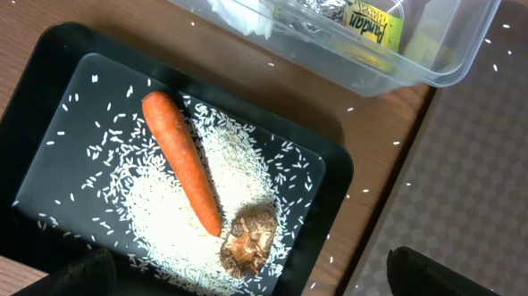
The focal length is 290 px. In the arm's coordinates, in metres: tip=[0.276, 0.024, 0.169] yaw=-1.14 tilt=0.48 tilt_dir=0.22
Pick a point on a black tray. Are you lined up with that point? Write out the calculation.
Black tray: pixel (74, 52)
Spot straight below the gripper: (229, 200)
Offset right in the image ≈ -0.137 m
Offset up in the image ≈ 0.129 m
Image right, in the arm's axes = (cos(yaw), sin(yaw)) = (cos(-1.14), sin(-1.14)) = (0.418, -0.909)
Image up, in the arm's axes = (-sin(yaw), cos(yaw)) = (0.909, 0.418)
Move = offset right * image right + offset up * image up = -0.137 * (0.418, -0.909) + 0.129 * (0.909, 0.418) = (0.060, 0.178) m
New position = tip + move = (0.276, 0.024) + (0.060, 0.178) = (0.336, 0.202) m
Distance to move = sqrt(0.060^2 + 0.178^2) = 0.188 m
Lined up (within 0.02 m)? 0.188 >= 0.02, so no
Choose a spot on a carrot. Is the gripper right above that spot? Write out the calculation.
Carrot: pixel (163, 119)
Spot straight below the gripper: (229, 200)
Offset right in the image ≈ -0.056 m
Offset up in the image ≈ 0.070 m
Image right, in the arm's axes = (cos(yaw), sin(yaw)) = (cos(-1.14), sin(-1.14)) = (0.418, -0.909)
Image up, in the arm's axes = (-sin(yaw), cos(yaw)) = (0.909, 0.418)
Move = offset right * image right + offset up * image up = -0.056 * (0.418, -0.909) + 0.070 * (0.909, 0.418) = (0.040, 0.080) m
New position = tip + move = (0.276, 0.024) + (0.040, 0.080) = (0.316, 0.104) m
Distance to move = sqrt(0.040^2 + 0.080^2) = 0.089 m
Lined up (within 0.02 m)? 0.089 >= 0.02, so no
